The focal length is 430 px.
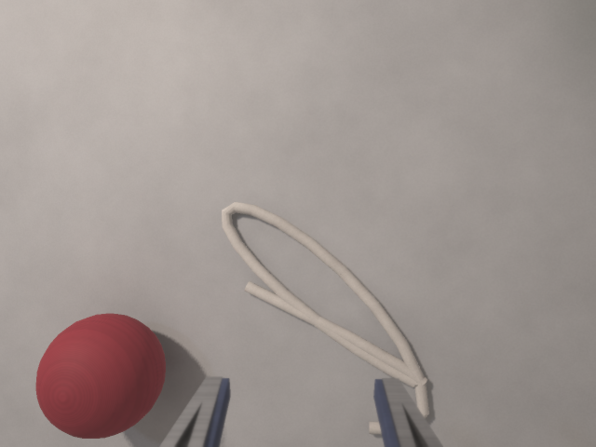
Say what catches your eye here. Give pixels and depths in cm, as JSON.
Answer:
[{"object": "ball", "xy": [101, 376], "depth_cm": 18.1}]

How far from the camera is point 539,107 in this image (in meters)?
0.199

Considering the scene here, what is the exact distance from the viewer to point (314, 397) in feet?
0.716

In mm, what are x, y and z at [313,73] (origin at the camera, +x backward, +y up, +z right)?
(-216, 76, 8)

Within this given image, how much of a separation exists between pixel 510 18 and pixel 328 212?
12.5 centimetres

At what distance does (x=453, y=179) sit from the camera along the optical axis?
206 mm

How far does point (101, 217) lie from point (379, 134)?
0.157 meters

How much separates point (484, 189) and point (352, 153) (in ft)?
0.215

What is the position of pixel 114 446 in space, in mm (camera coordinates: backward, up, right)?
(-237, -124, -102)

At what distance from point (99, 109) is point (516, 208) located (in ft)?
0.732

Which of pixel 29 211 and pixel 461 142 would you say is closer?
pixel 461 142

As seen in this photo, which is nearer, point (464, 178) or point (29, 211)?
point (464, 178)

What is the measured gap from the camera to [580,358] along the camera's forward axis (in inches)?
7.77

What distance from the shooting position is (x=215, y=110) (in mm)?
225

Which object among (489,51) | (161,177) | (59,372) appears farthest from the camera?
(161,177)

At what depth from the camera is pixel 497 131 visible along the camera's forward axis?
202 mm

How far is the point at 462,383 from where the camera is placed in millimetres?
206

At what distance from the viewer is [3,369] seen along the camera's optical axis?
24.9 cm
